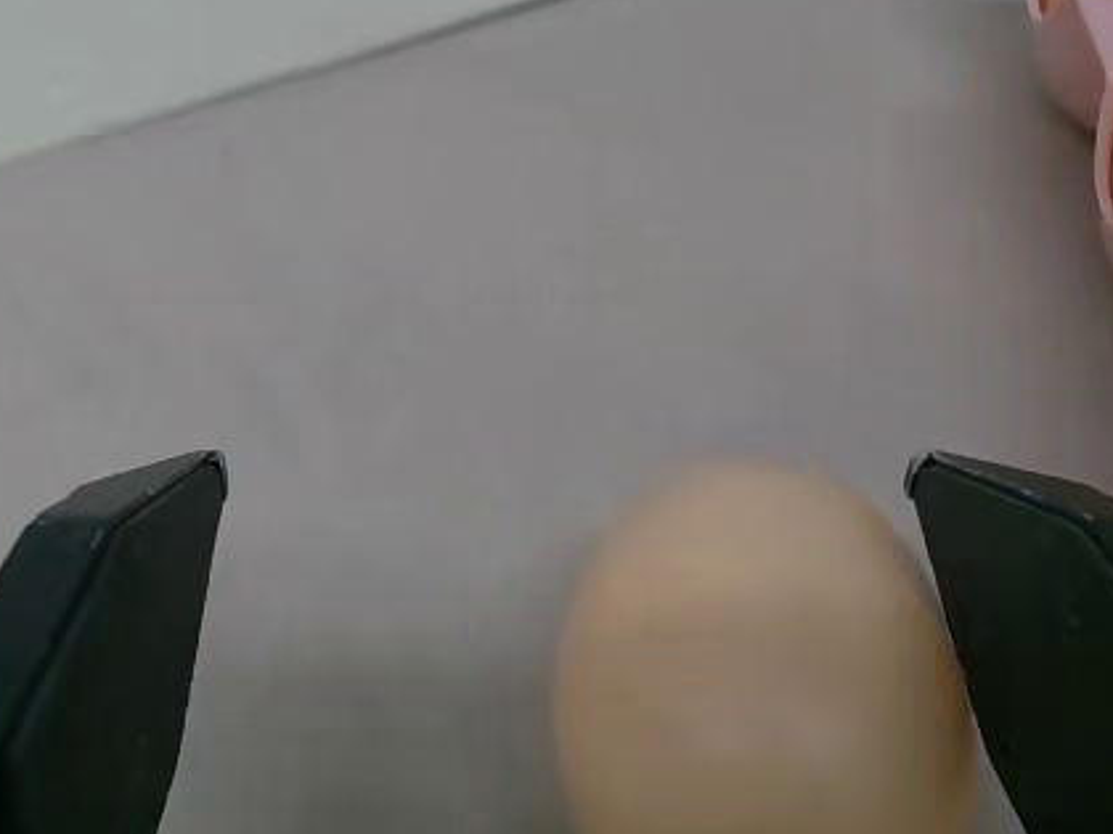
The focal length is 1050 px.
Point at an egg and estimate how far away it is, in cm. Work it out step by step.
Location: (761, 726)
Endpoints: (565, 793), (955, 671)
Size in pixels = sqrt((955 - 565)**2 + (793 - 671)**2) = 409 px
Physical size ~ 3.5 cm
Depth = focal length * physical size / size in pixels = 1050 * 3.5 / 409 = 9.0 cm
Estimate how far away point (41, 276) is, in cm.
15.4
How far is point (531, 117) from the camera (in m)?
0.173
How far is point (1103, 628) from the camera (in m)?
0.072
